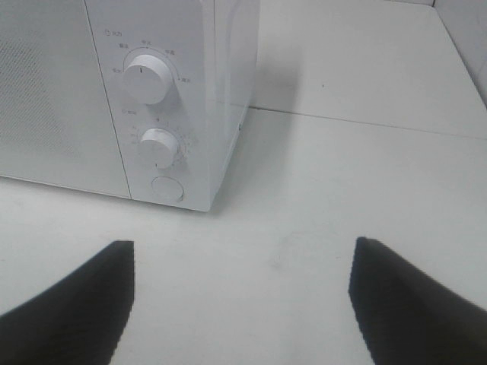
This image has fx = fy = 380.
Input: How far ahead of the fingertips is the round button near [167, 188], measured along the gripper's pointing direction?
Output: approx. 275 mm
